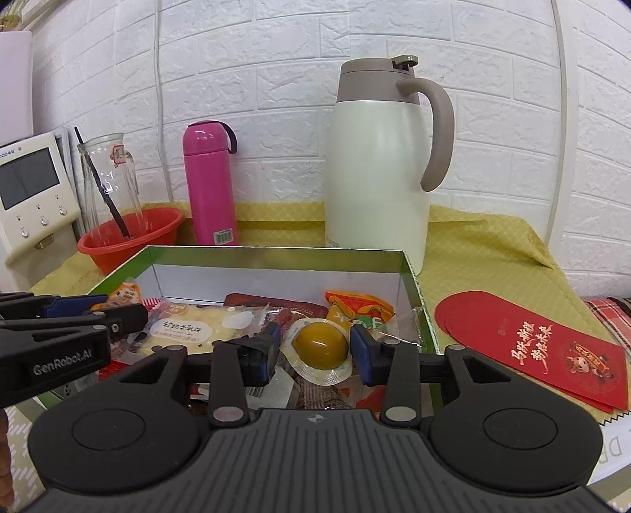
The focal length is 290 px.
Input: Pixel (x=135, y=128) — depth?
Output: 43.0 centimetres.
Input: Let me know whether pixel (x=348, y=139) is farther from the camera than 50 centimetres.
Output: No.
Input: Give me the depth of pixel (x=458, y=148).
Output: 37.4 centimetres.
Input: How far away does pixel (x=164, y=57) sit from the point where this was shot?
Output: 36.5 centimetres.
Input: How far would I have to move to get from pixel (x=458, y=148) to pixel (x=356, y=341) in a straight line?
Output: 37.2 centimetres.
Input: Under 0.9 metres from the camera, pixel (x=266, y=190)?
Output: Yes.
